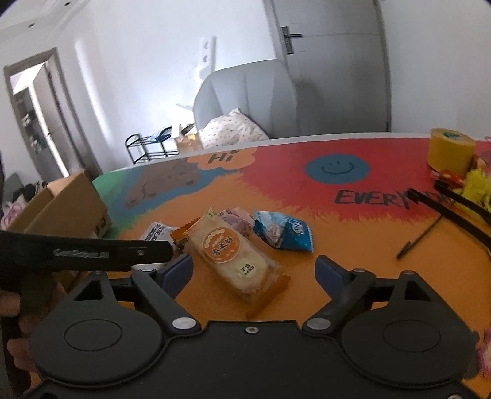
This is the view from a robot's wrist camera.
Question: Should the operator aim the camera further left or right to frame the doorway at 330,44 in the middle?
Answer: right

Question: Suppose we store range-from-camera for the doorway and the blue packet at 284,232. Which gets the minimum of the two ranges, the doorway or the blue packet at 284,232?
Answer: the blue packet

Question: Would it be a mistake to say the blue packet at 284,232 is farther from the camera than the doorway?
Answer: yes

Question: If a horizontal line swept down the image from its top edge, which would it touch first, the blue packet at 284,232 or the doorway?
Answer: the doorway

